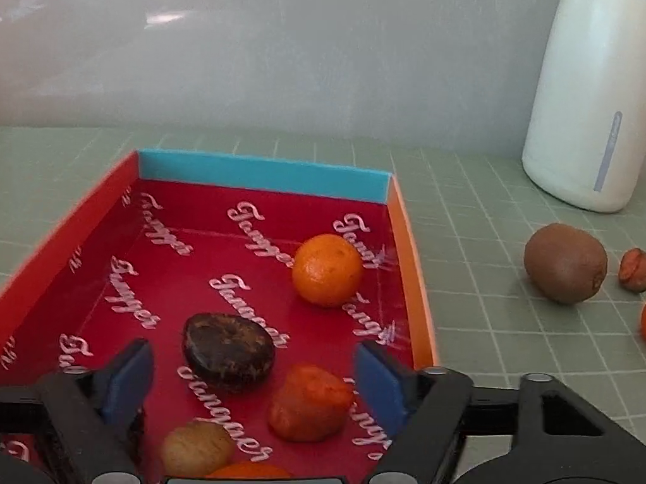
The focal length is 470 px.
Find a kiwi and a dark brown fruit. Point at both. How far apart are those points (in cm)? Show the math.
Kiwi: pixel (566, 263), depth ≈ 23.8 cm
Dark brown fruit: pixel (229, 351), depth ≈ 18.9 cm
Difference across the image ≈ 19.8 cm
Depth difference = 23.8 - 18.9 = 4.9 cm
Straight-line distance = √(difference across the image² + depth difference²) = √(19.8² + 4.9²) = 20.4 cm
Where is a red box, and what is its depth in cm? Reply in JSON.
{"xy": [54, 266], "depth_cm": 20.6}
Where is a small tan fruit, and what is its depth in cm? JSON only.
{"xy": [197, 449], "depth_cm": 15.1}
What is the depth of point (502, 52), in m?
0.415
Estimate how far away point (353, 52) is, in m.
0.447
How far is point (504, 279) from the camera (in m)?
0.278
